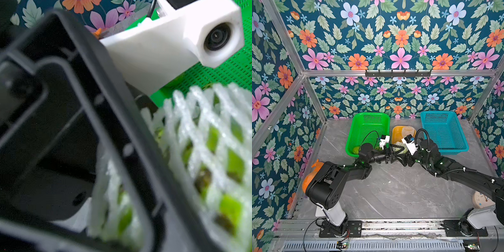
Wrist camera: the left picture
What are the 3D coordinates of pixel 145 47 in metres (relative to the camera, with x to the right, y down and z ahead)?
(0.009, -0.035, 0.101)

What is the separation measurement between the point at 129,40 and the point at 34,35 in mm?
41

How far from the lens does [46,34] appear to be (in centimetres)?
7.0

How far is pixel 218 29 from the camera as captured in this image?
99 millimetres

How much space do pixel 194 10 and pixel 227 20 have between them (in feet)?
0.058

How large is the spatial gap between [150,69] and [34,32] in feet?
0.178

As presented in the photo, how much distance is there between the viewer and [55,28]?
0.229 feet

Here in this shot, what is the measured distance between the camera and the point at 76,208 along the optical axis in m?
0.119

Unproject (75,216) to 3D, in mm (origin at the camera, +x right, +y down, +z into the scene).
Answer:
(-62, 115, 354)

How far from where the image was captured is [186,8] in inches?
3.93

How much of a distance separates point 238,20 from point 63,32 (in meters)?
0.081

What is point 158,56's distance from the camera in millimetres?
106

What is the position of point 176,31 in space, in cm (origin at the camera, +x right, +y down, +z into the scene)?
(2.5, -4.4, 10.1)

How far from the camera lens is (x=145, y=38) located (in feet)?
0.325

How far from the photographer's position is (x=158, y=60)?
10.7 centimetres

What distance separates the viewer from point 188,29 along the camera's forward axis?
100 mm
